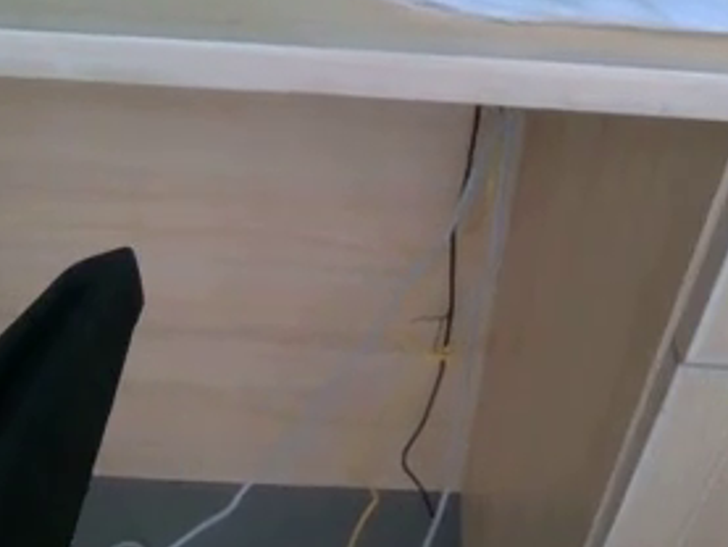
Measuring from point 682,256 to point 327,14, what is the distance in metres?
0.195

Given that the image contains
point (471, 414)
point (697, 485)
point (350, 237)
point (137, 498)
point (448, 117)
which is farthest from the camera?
point (137, 498)

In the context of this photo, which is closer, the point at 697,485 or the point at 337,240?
the point at 697,485

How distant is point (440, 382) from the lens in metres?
1.132

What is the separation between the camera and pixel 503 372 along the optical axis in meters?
0.927

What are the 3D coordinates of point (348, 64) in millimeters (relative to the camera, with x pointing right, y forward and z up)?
(-5, 329, 77)

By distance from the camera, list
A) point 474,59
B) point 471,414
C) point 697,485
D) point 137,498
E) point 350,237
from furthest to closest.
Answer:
point 137,498, point 471,414, point 350,237, point 697,485, point 474,59

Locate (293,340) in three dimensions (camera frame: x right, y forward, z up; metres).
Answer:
(-0.086, 1.112, -0.084)

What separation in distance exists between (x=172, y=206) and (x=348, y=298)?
0.755 feet

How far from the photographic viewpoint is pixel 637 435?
0.462 meters

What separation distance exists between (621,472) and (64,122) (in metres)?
0.695

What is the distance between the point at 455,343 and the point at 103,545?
0.580 m

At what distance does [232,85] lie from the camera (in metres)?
0.335

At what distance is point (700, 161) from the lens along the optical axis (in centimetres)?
38.7

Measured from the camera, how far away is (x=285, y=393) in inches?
46.28

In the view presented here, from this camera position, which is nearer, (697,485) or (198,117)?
(697,485)

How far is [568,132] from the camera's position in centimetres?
65.2

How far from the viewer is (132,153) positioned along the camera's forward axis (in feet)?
3.133

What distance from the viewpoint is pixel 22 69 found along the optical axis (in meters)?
0.339

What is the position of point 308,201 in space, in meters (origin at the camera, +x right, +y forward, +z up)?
(-0.058, 0.978, 0.080)

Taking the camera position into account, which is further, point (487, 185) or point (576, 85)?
point (487, 185)

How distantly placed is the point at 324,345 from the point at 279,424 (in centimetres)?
17.3

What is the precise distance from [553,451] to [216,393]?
638 mm
